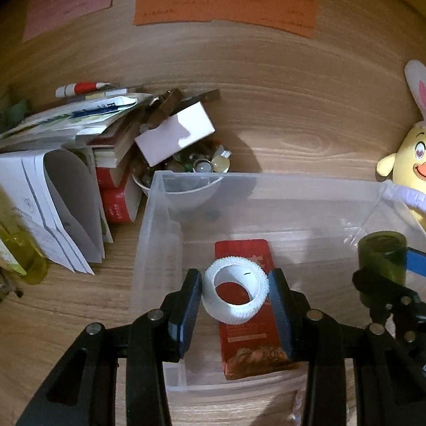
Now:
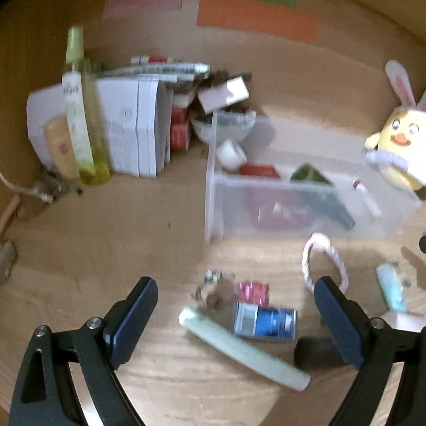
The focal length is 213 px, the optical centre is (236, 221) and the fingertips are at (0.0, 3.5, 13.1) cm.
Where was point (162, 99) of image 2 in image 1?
[67, 171]
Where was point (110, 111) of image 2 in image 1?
[13, 195]
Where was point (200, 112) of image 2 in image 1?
[144, 164]
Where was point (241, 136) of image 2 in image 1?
[205, 197]
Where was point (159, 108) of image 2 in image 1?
[62, 188]
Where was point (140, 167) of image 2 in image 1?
[71, 261]
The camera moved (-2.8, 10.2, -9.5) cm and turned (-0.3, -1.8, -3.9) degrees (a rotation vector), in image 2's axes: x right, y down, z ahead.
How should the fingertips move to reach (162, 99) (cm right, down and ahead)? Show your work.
Match in image 1: (67, 171)
Lens distortion: too large to triangulate
Estimated depth ≈ 21.7 cm
Right of the camera ≈ -8.9 cm
Down from the camera ≈ -14.7 cm
From the fingertips = (right, down, depth) - fingertips = (-8.9, -14.7, 21.7) - (0.0, 3.5, 13.1) = (-8.9, -18.2, 8.6) cm
Between the fingers? no
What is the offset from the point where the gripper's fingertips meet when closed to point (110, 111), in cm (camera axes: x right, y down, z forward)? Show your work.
Match in image 1: (13, 195)
Lens distortion: too large to triangulate
Estimated depth ≈ 20.3 cm
Right of the camera ≈ -15.5 cm
Down from the camera ≈ -13.5 cm
From the fingertips = (right, down, depth) - fingertips = (-15.5, -13.5, 20.3) - (0.0, 3.5, 13.1) = (-15.5, -17.0, 7.2) cm
Between the fingers? no
